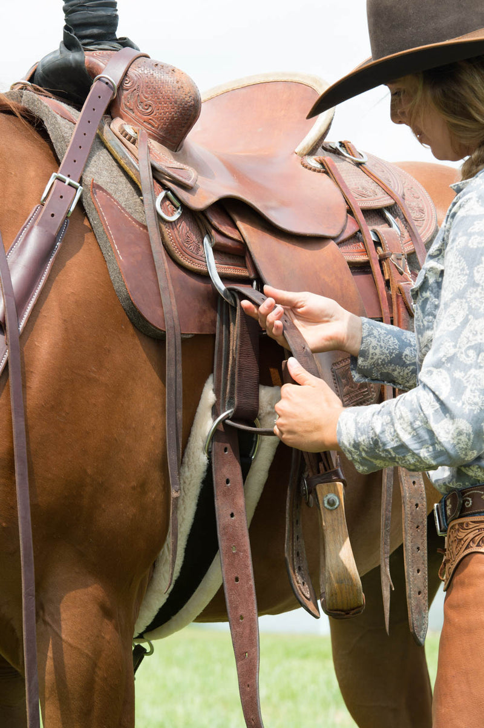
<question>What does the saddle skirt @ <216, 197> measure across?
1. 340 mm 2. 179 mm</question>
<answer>1. 340 mm</answer>
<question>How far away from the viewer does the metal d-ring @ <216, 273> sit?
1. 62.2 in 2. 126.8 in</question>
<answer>1. 62.2 in</answer>
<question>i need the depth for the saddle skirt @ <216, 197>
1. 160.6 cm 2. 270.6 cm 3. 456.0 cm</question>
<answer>1. 160.6 cm</answer>
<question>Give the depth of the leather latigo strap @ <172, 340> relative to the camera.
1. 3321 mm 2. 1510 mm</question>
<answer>2. 1510 mm</answer>
